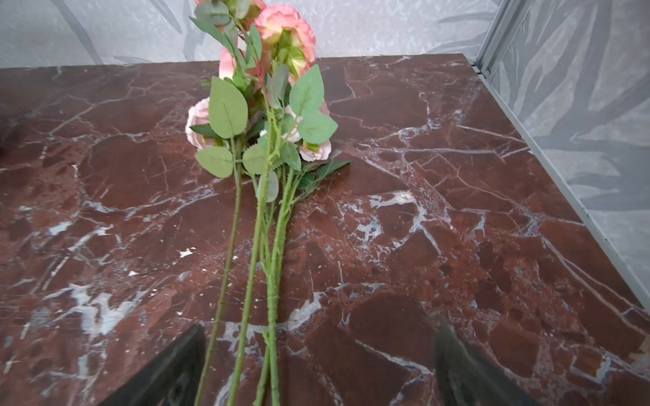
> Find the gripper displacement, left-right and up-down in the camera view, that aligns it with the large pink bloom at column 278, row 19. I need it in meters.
0.045 m to the left and 0.146 m up should do it.
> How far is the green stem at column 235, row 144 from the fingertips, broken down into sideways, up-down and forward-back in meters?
About 0.093 m to the left, 0.030 m up and 0.190 m forward.
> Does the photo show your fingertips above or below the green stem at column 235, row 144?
In the photo, the fingertips are below the green stem at column 235, row 144.
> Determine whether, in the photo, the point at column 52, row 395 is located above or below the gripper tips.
In the photo, the point at column 52, row 395 is below the gripper tips.
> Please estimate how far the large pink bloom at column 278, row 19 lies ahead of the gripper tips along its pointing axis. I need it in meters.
About 0.245 m along the axis.
